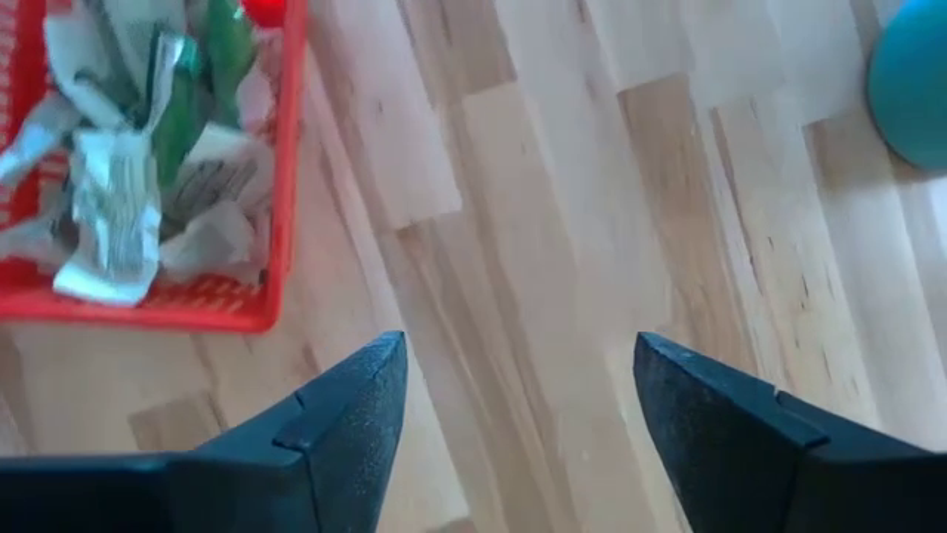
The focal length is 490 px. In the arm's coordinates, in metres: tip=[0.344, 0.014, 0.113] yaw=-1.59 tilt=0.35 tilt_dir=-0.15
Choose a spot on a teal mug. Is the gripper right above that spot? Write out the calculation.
Teal mug: pixel (916, 74)
Where the gripper would land: (489, 305)
Offset right in the image ≈ 0.197 m
Offset up in the image ≈ 0.108 m
Image right, in the arm's axes = (cos(yaw), sin(yaw)) = (cos(-1.59), sin(-1.59)) = (-0.019, -1.000)
Image up, in the arm's axes = (-sin(yaw), cos(yaw)) = (1.000, -0.019)
Move = offset right * image right + offset up * image up = 0.197 * (-0.019, -1.000) + 0.108 * (1.000, -0.019) = (0.104, -0.199) m
New position = tip + move = (0.344, 0.014) + (0.104, -0.199) = (0.448, -0.185) m
Distance to move = sqrt(0.104^2 + (-0.199)^2) = 0.225 m
Lined up (within 0.02 m)? 0.225 >= 0.02, so no
